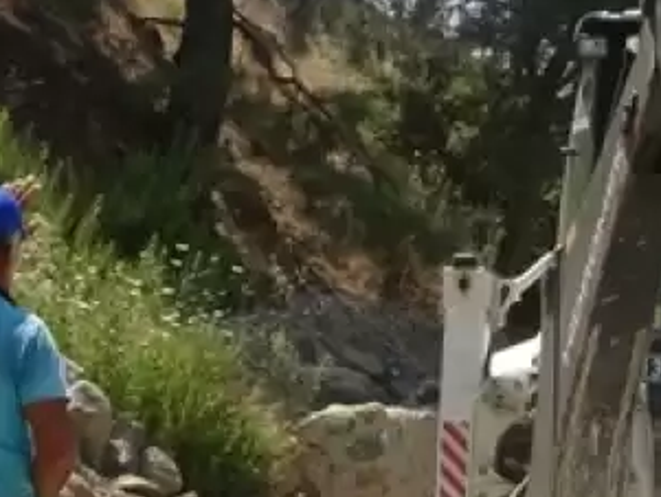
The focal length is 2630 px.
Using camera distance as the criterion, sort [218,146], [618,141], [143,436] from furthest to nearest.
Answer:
[218,146] → [143,436] → [618,141]

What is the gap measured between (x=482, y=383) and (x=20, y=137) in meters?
8.25

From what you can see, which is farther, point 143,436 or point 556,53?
point 556,53

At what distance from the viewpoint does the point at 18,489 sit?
7060mm

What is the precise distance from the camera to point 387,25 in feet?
74.4

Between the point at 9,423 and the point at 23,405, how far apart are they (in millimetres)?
58

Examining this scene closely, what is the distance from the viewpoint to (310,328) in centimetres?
2094

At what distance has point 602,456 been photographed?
11.9m

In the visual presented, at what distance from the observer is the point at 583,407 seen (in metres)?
11.7

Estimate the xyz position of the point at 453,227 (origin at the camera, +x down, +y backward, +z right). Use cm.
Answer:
(-18, -2289, 107)

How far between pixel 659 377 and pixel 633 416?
33.9 inches

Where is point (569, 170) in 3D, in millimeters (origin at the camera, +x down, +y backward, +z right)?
(-393, -13214, 1202)

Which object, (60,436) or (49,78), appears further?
(49,78)

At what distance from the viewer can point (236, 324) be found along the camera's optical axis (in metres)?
19.0

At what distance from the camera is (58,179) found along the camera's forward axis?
19.9 meters

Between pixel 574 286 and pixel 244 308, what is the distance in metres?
8.79

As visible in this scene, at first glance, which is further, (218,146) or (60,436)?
(218,146)

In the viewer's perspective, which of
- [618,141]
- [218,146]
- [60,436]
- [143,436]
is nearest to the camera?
[60,436]

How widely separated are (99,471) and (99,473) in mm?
33

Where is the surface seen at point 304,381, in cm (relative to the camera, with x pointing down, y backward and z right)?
(93, -1855, -19)

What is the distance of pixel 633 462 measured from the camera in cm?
1188

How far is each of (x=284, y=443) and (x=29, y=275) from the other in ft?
6.30

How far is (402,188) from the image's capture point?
23220 millimetres
